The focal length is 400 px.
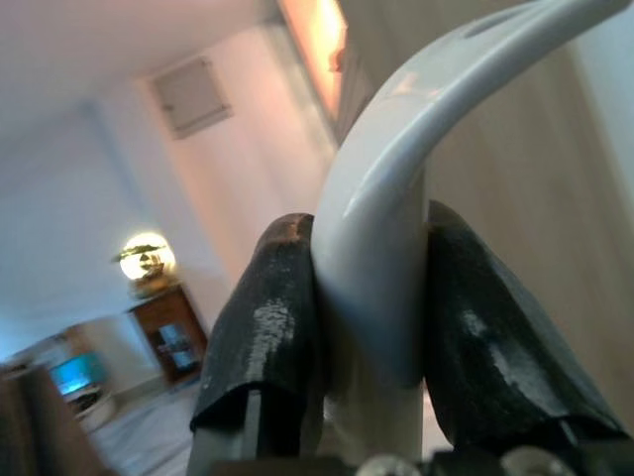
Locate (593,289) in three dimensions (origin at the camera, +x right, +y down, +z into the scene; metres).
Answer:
(0.634, 0.131, 0.920)

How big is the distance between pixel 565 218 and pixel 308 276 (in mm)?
1003

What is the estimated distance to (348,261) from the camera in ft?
0.206

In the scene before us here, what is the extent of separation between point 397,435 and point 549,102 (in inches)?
38.80

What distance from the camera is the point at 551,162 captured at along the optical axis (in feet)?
2.903

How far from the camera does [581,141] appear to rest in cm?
87.8

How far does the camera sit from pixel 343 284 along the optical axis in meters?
0.064

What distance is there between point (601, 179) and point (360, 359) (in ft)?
3.399

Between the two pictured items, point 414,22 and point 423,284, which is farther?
point 414,22

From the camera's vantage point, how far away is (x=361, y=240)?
6.1cm

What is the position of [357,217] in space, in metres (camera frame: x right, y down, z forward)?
(0.006, -0.002, 0.061)

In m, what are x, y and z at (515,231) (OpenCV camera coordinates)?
(0.446, -0.001, 0.906)

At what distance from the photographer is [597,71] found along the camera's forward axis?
827 millimetres

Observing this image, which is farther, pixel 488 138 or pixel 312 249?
pixel 488 138

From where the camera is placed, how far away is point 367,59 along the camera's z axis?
34.64 inches

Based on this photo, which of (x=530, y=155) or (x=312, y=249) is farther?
(x=530, y=155)

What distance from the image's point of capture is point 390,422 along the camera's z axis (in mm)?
77

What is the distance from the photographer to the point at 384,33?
87.2 cm

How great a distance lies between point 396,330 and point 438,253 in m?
0.015

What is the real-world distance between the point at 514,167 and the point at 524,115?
11.3 centimetres

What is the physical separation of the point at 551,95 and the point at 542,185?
0.196 m
